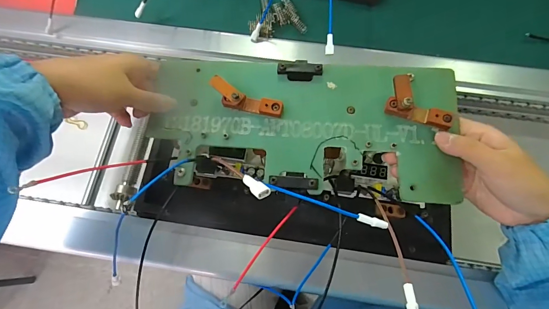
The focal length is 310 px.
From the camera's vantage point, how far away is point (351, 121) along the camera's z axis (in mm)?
301

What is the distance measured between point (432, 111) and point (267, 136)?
0.508ft

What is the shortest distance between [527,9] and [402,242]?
0.363m

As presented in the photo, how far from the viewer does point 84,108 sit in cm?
26.0

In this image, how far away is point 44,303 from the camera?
1033 mm

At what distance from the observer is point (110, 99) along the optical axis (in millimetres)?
271

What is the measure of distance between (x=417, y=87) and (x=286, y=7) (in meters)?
0.205

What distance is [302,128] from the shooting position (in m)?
0.304

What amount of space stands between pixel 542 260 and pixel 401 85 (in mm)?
184

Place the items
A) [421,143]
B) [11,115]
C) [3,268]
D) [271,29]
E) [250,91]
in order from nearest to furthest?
[11,115], [421,143], [250,91], [271,29], [3,268]

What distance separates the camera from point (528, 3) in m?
0.416

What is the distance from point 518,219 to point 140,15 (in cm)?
47.4

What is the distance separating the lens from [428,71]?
30.2 cm

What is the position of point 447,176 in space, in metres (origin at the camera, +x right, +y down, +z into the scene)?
(0.154, 0.020, 0.279)

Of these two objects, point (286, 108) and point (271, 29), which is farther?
point (271, 29)

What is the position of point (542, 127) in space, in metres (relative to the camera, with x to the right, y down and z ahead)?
(0.425, -0.042, 0.498)

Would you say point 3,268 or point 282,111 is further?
point 3,268

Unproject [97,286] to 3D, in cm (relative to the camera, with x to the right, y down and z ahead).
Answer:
(-58.4, 43.6, 103.5)

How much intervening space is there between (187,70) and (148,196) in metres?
0.144

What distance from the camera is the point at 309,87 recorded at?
1.036 ft

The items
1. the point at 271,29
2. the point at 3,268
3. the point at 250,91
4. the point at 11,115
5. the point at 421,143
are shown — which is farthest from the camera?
the point at 3,268

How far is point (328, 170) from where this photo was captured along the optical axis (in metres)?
0.356
